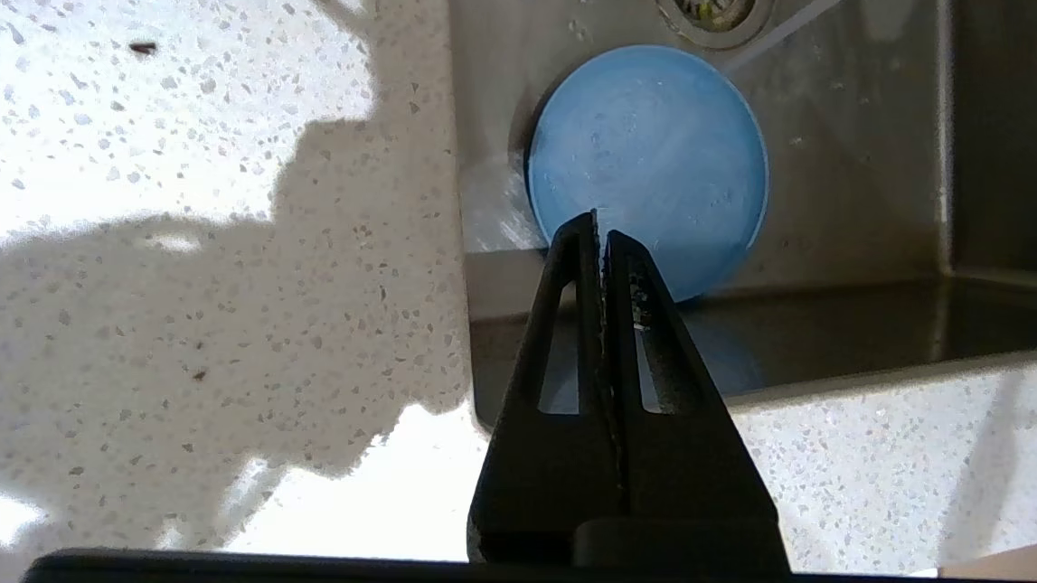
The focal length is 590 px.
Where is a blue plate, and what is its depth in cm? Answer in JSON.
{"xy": [646, 152], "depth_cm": 46.3}
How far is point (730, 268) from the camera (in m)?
0.48
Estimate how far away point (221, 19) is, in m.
0.20
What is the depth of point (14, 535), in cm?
19.3
